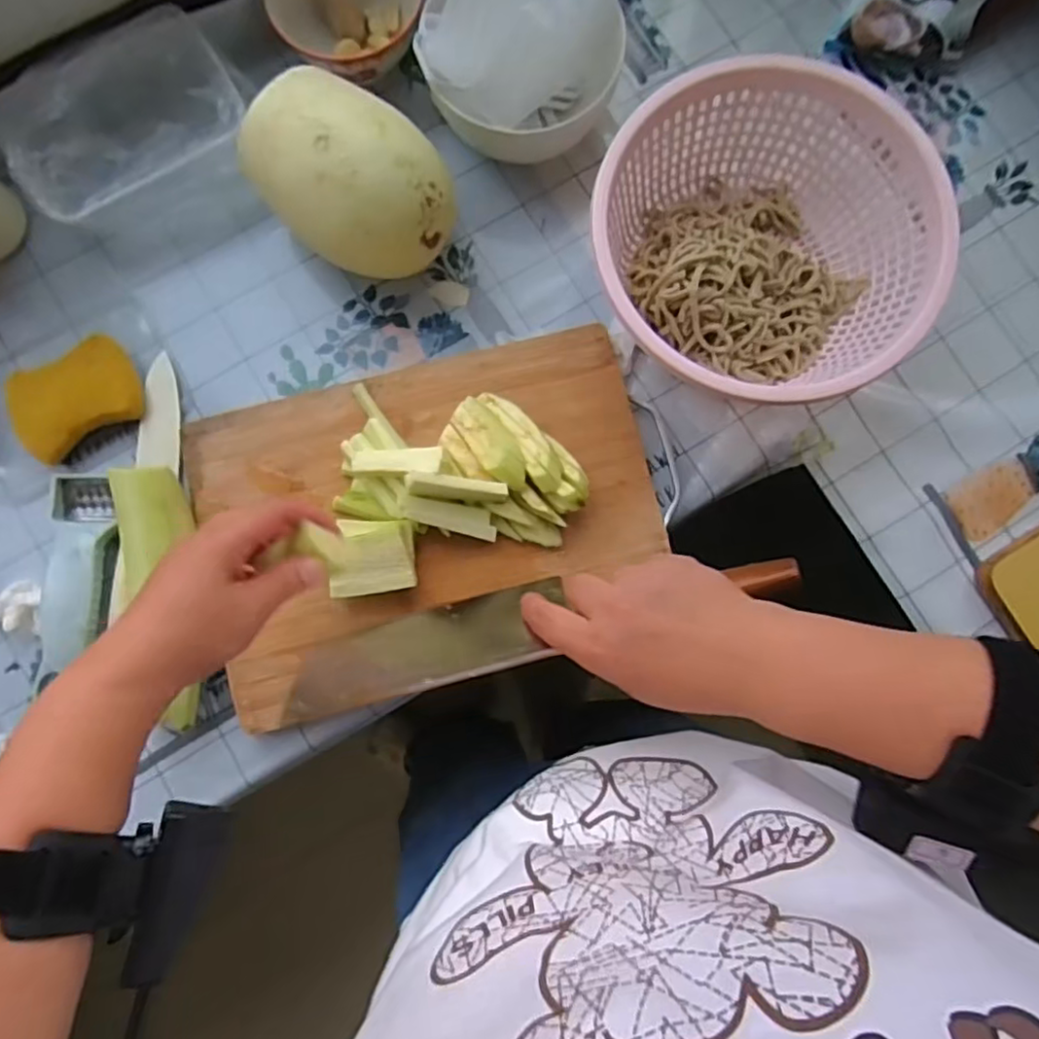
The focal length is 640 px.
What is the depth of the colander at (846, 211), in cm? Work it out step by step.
Edge pixels: (589, 227), (959, 227)
Real size ≈ 27.4 cm
Size in pixels = 959 − 589 = 370 px
Depth = focal length × real size ÷ size in pixels = 640 × 27.4 ÷ 370 = 47.4 cm
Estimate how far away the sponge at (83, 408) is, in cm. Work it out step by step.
Edge pixels: (13, 430), (137, 369)
Real size ≈ 10.5 cm
Size in pixels = √((137 − 13)² + (430 − 369)²) = 138 px
Depth = focal length × real size ÷ size in pixels = 640 × 10.5 ÷ 138 = 48.7 cm
